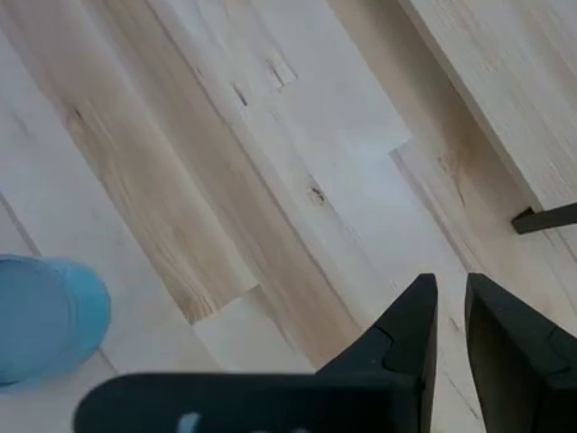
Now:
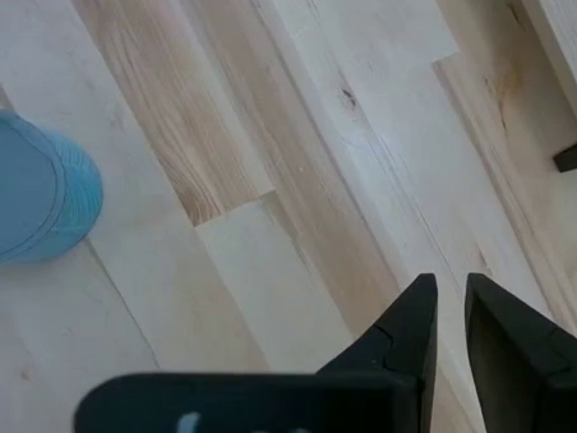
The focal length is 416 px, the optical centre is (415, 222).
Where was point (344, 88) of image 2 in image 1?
[312, 187]
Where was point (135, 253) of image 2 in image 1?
[142, 355]
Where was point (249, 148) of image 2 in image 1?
[233, 250]
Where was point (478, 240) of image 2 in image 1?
[447, 306]
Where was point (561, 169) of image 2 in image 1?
[519, 231]
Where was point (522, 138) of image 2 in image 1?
[479, 207]
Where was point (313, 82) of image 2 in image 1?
[284, 184]
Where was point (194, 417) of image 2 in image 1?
on the gripper
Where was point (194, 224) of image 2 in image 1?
[191, 323]
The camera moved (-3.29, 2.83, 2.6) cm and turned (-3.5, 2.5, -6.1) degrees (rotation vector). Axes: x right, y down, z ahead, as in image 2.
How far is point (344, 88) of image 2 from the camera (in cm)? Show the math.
In image 1: (312, 187)
Lens distortion: small
With the camera's turn undone = (312, 187) rotated by (3.5, -2.5, 6.1) degrees = (297, 149)
Disparity in y = 149 − 88 = 61 px
Pixels from centre = 149 − 222 = -73 px
Depth = (focal length × move down − pixels from centre × move ahead) / disparity = (416 × 2.83 − (-73) × 2.6) / 61 = (1177.28 − (-189.8)) / 61 = 1367.08 / 61 = 22.4 cm
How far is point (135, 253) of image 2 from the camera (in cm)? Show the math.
In image 1: (142, 355)
Lens distortion: small
With the camera's turn undone = (142, 355) rotated by (3.5, -2.5, 6.1) degrees = (108, 300)
Disparity in y = 300 − 253 = 47 px
Pixels from centre = 300 − 222 = 78 px
Depth = (focal length × move down − pixels from centre × move ahead) / disparity = (416 × 2.83 − 78 × 2.6) / 47 = (1177.28 − 202.8) / 47 = 974.48 / 47 = 20.7 cm
